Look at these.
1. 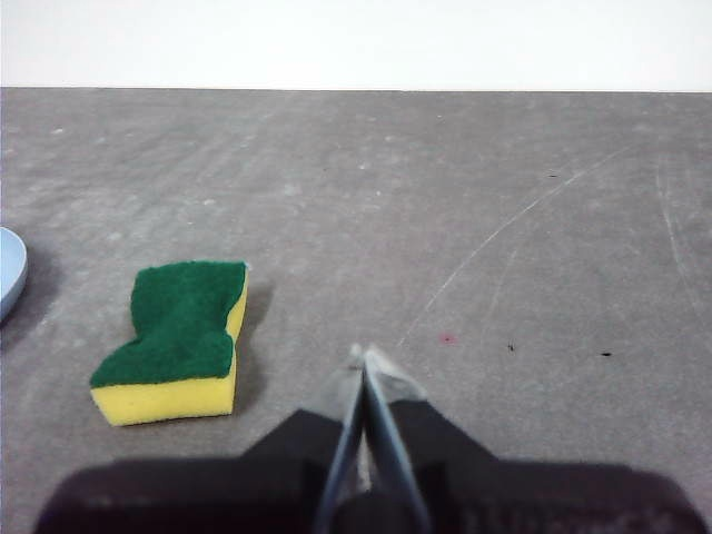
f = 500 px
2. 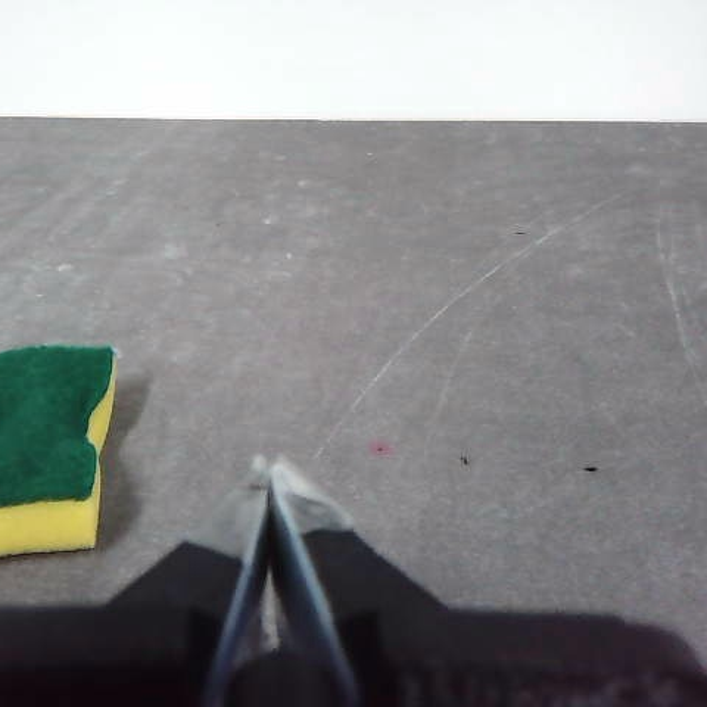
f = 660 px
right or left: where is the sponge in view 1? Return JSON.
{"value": "left"}
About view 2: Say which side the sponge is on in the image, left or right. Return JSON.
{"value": "left"}
